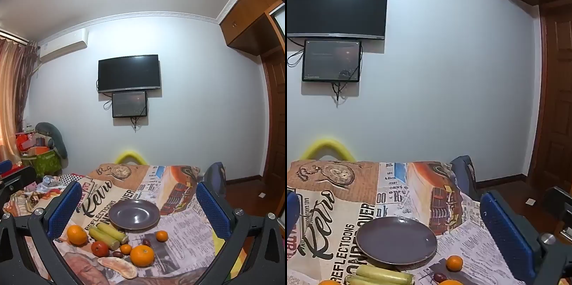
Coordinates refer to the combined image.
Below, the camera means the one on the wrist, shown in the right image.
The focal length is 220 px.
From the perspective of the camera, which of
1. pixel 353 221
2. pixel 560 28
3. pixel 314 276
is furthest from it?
pixel 560 28

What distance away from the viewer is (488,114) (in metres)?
1.993

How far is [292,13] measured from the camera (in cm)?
104.6

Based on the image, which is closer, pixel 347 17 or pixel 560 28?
pixel 347 17

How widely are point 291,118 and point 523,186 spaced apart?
7.791ft

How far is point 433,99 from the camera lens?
5.644ft

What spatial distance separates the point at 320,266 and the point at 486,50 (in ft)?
6.502

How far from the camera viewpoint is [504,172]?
2311 mm

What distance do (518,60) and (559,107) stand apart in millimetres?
651

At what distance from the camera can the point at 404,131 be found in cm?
168.1

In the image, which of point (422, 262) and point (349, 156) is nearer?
point (422, 262)

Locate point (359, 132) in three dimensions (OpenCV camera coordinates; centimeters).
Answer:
(-50.8, -7.5, 153.0)

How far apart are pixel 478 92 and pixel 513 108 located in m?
0.510

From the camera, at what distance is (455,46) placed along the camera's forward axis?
1.687 m

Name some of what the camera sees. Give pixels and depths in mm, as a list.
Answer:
- newsprint-patterned cloth (333, 231): 489 mm
- empty plate (396, 242): 494 mm

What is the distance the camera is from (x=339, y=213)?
568 millimetres

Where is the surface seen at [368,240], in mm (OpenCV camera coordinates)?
(-137, 238, 468)

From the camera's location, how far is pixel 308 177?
0.662 m
